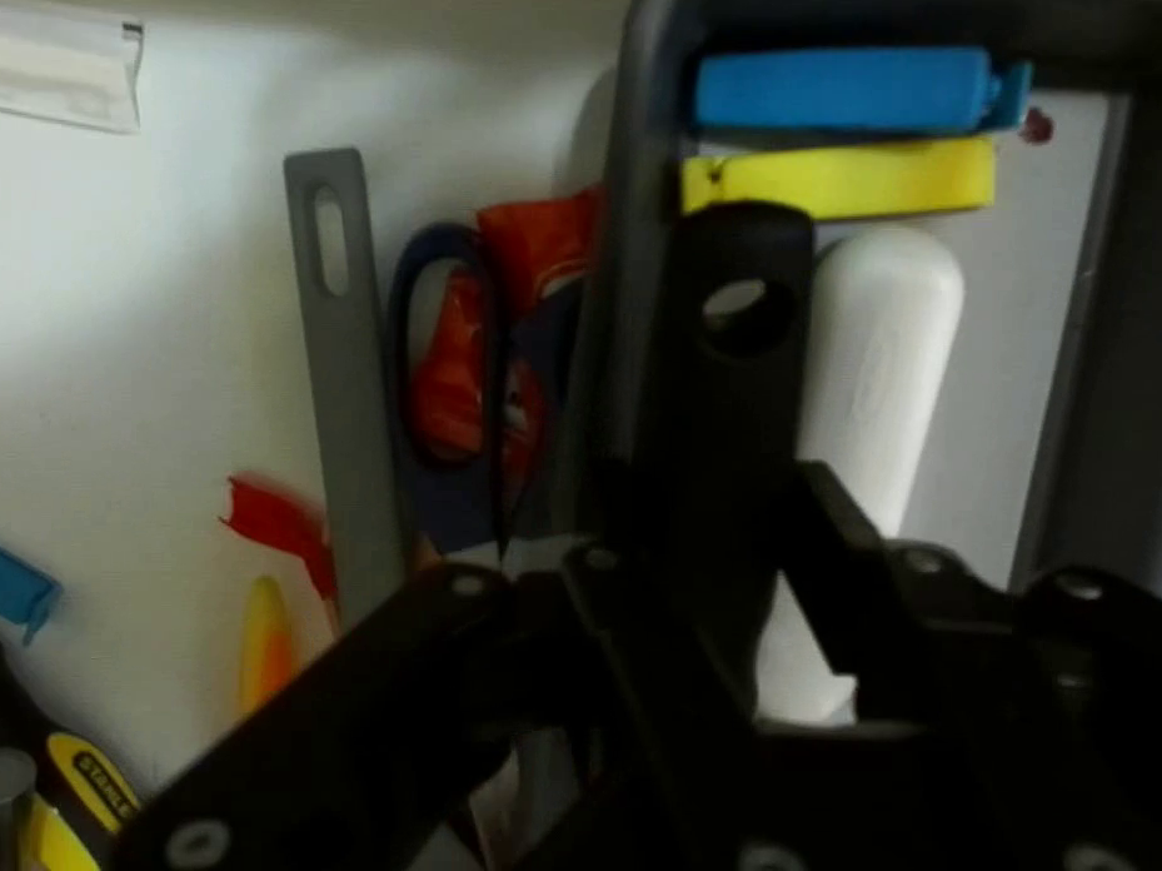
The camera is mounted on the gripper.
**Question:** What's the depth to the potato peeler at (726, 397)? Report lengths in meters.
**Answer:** 0.152 meters

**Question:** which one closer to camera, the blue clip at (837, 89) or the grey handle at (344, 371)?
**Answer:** the blue clip

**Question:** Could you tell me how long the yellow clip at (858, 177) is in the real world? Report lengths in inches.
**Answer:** 2.4 inches

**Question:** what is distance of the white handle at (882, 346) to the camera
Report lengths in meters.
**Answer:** 0.185 meters

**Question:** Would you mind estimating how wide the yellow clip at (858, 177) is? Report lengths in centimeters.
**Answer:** 1.5 centimeters

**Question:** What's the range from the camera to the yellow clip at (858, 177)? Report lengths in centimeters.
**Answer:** 18.4 centimeters

